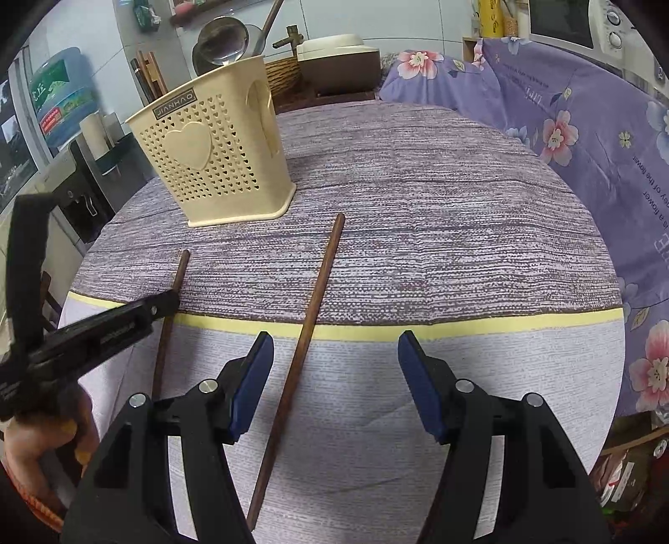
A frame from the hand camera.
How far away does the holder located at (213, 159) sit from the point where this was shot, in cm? 20.0 centimeters
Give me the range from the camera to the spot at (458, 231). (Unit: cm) 19.4 centimeters
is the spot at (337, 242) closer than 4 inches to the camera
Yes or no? no
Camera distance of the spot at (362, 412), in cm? 12.4 centimeters
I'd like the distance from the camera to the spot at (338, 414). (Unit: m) 0.126 meters
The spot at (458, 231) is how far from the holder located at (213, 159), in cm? 22.4 centimeters
